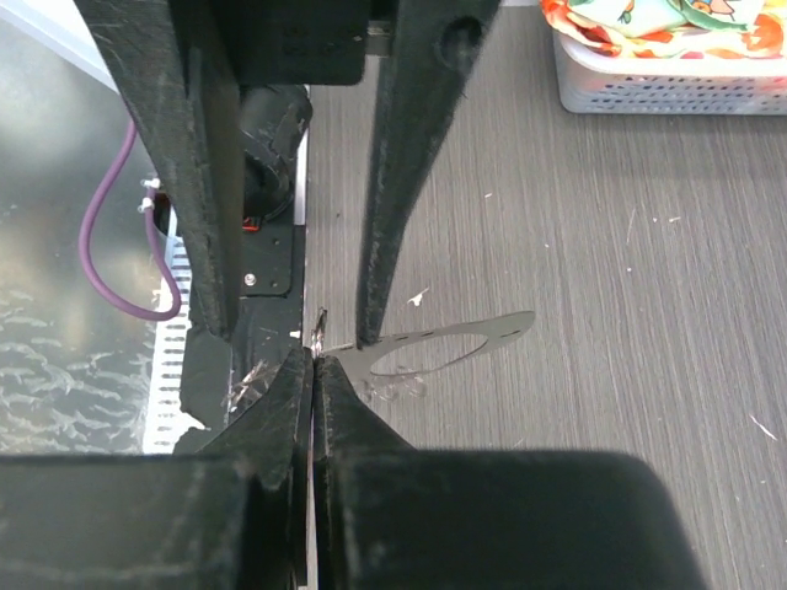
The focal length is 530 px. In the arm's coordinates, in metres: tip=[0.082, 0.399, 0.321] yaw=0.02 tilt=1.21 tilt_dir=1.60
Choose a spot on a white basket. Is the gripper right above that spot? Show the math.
White basket: at (608, 85)
Spot straight below the gripper: (329, 445)
Error right in the image ~ 0.238 m
Error up in the image ~ 0.288 m
Image right, in the arm's axes = (cos(yaw), sin(yaw)) = (cos(0.02), sin(0.02)) = (1.000, 0.020)
Image up, in the arm's axes = (-sin(yaw), cos(yaw)) = (-0.020, 1.000)
Move = error right * image right + error up * image up = 0.238 * (1.000, 0.020) + 0.288 * (-0.020, 1.000) = (0.232, 0.293) m
Goal = tip + move = (0.082, 0.399) + (0.232, 0.293) = (0.314, 0.692) m
Distance to move = sqrt(0.232**2 + 0.293**2) = 0.374 m
Lined up (within 0.02 m)? 0.374 >= 0.02, so no
